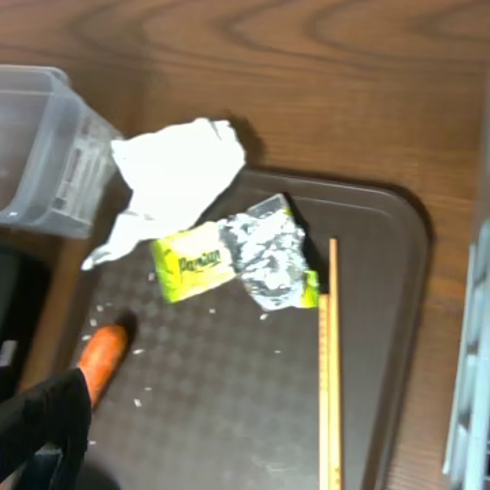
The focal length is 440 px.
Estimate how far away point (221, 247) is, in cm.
37.5
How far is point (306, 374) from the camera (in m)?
0.339
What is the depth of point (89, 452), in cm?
37.0
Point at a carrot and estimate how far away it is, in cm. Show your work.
Location: (105, 347)
Edge pixels: (82, 352), (113, 370)
Span in pixels = sqrt((113 - 82)**2 + (370 - 352)**2) = 36 px
True span ~ 2.9 cm
Distance = focal length * true span / span in pixels = 440 * 2.9 / 36 = 35.4 cm
